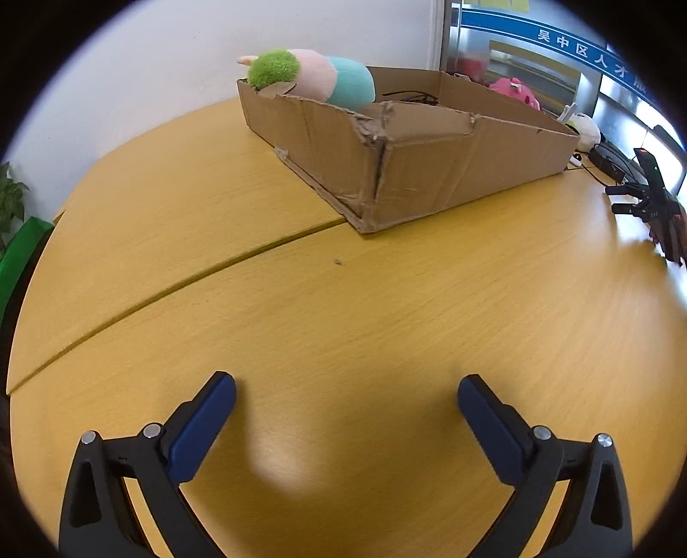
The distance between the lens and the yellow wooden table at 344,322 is 13.7 centimetres.
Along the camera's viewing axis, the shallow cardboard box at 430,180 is 15.0 centimetres out.
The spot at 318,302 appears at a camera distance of 14.4 centimetres.
